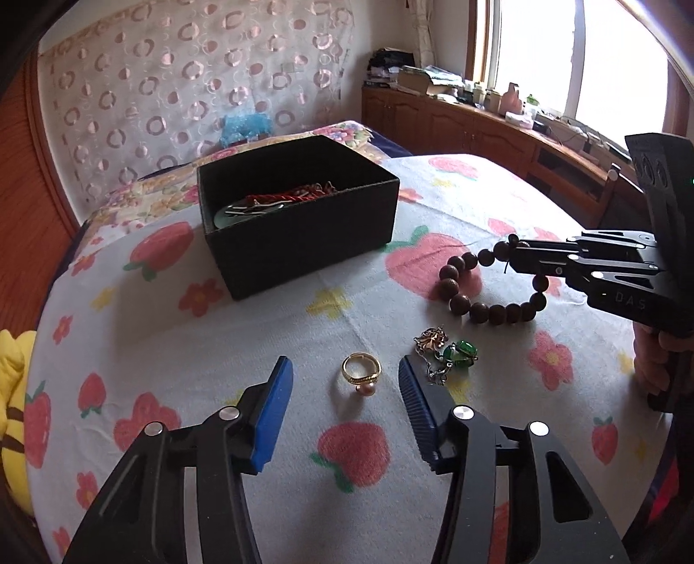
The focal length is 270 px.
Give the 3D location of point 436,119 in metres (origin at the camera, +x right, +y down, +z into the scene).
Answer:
(0.548, -1.061, 1.299)

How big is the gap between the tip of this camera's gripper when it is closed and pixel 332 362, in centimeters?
1.4

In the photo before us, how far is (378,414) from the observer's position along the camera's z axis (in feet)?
0.403

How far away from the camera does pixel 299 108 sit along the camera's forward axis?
1628mm

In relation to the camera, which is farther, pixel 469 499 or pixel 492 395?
pixel 492 395

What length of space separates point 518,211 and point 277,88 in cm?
197.5

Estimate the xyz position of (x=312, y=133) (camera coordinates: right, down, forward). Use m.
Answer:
(-0.172, -0.833, 1.190)

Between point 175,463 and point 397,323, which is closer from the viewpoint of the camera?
point 175,463

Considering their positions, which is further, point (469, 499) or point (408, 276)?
point (408, 276)

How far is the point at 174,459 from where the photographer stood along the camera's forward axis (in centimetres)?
5.6

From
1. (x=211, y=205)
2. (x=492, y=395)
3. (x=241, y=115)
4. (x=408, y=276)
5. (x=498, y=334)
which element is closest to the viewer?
(x=492, y=395)

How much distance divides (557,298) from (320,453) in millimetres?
211

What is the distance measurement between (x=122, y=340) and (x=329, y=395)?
15.8 centimetres

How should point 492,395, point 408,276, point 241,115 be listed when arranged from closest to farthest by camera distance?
point 492,395 → point 408,276 → point 241,115

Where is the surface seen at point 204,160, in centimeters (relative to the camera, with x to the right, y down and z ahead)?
(-68.8, -64.9, 104.0)

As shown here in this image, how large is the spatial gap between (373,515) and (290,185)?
26.9 cm

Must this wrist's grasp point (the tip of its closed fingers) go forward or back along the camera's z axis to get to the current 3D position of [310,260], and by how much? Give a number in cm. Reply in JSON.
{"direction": "forward", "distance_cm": 4.5}

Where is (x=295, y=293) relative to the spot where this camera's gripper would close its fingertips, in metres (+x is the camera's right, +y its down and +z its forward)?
(-0.033, -0.036, 0.043)

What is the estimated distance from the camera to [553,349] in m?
0.143

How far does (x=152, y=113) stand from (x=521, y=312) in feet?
6.932

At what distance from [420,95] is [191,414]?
6.148 ft

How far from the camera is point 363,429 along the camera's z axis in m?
0.118

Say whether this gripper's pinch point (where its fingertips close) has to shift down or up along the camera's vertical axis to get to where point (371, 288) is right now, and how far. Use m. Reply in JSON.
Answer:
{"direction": "up", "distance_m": 0.039}

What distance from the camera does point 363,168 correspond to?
0.633 feet

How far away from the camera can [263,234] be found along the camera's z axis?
14.2cm

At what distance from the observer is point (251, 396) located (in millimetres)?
83

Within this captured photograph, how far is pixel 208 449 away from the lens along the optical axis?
5.6 cm
